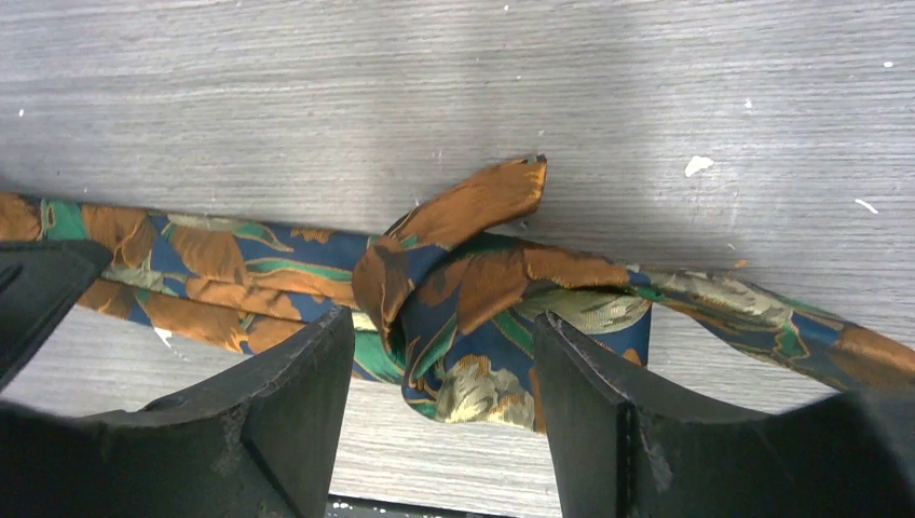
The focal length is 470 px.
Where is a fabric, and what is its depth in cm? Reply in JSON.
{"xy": [446, 286], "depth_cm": 16.5}
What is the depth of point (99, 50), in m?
0.212
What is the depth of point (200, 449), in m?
0.058
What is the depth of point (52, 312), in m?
0.187
